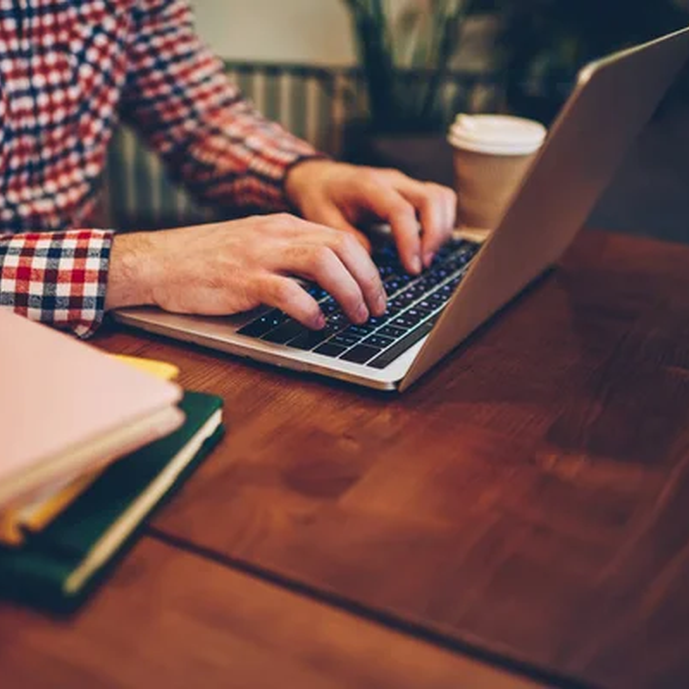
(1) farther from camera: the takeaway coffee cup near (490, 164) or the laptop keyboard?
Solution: takeaway coffee cup
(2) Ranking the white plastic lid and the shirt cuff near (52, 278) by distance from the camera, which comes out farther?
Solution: white plastic lid
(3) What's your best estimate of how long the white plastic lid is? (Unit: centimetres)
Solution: 8.0
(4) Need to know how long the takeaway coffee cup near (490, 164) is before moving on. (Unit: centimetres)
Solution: 10.2
